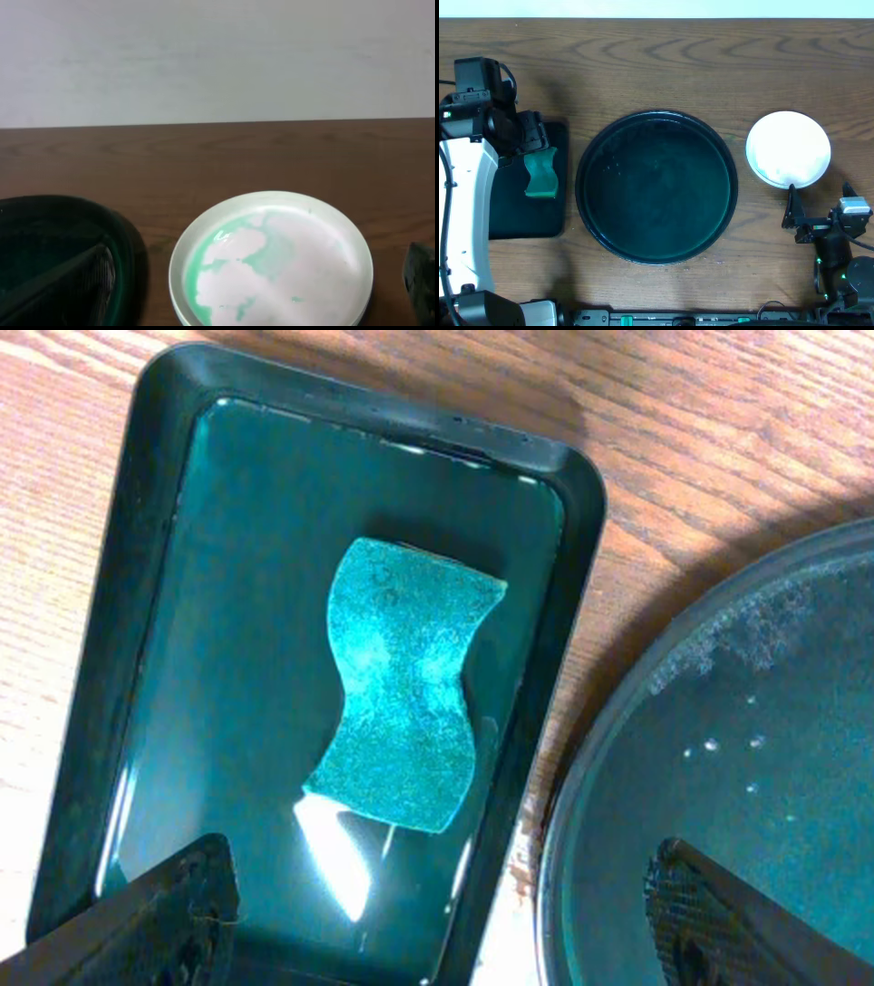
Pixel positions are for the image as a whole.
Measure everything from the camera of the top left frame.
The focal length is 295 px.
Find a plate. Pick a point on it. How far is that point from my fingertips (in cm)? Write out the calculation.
Where the fingertips would meet: at (252, 269), depth ≈ 9.5 cm
Plate: at (274, 227), depth ≈ 33.0 cm
Forward = object depth - fingertip depth = 33.0 - 9.5 = 23.5 cm
Right of the fingertips ≈ 2.4 cm
Down from the fingertips ≈ 3.9 cm
Distance = √(forward² + right² + down²) = √(23.5² + 2.4² + 3.9²) = 23.9 cm
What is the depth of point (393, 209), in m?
0.362
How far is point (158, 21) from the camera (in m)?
0.536
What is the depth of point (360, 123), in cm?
58.6
